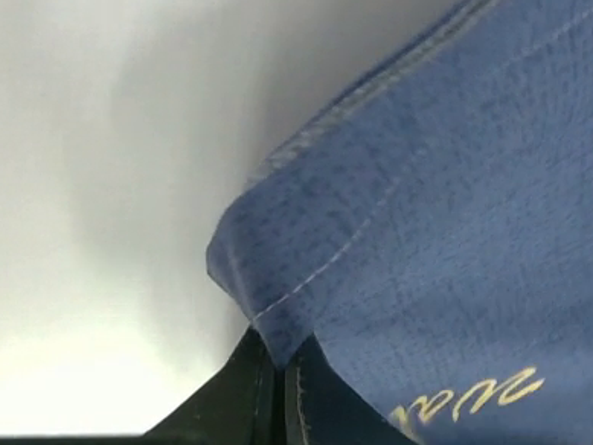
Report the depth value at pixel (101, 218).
0.142 meters.
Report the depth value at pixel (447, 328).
0.175 meters.
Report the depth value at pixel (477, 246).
0.163 meters.
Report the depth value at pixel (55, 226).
0.139 meters.
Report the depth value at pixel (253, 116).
0.141 meters.
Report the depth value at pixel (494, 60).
0.138 meters.
